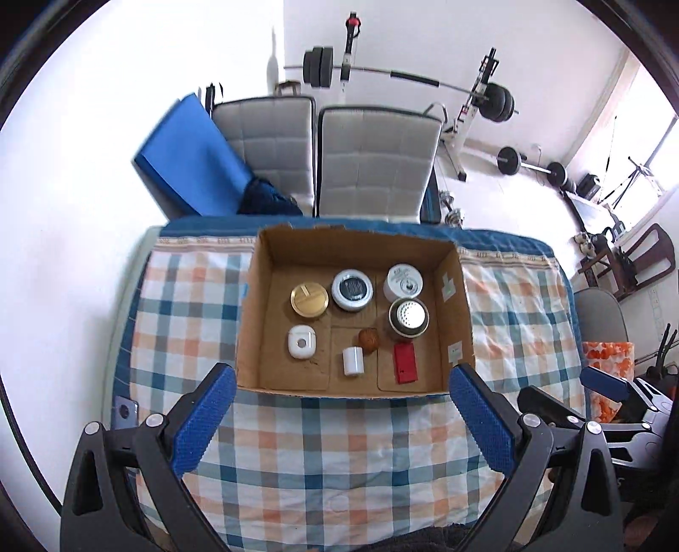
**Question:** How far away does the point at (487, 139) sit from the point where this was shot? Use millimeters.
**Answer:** 1935 mm.

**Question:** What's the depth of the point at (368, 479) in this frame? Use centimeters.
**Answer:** 34.7 cm.

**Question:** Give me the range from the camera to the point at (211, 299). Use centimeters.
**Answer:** 46.1 cm.

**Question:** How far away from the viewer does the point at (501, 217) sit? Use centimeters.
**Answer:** 164.9 cm.

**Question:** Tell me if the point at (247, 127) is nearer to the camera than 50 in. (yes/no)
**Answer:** Yes.

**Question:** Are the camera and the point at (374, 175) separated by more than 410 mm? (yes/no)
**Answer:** Yes.

